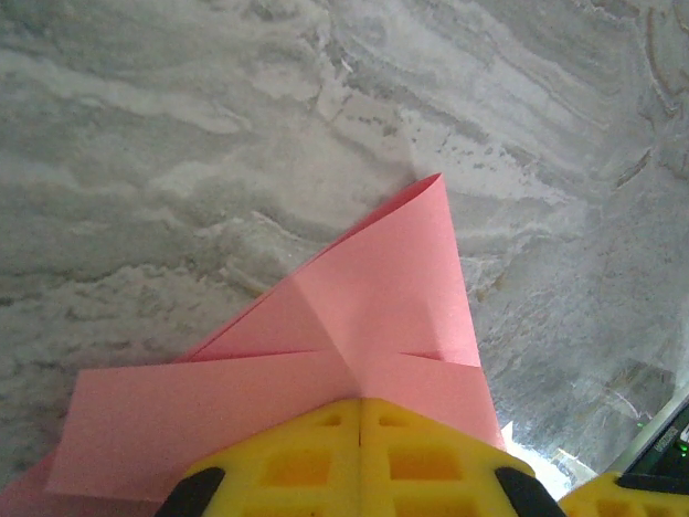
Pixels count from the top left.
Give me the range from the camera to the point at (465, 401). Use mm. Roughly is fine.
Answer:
114
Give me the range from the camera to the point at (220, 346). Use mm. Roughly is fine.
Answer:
67
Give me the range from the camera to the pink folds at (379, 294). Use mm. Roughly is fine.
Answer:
84
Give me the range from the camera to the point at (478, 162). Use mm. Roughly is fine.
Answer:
93
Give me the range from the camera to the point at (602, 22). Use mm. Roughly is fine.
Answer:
106
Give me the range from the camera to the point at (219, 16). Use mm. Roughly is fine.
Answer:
53
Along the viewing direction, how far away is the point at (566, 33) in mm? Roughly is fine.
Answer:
98
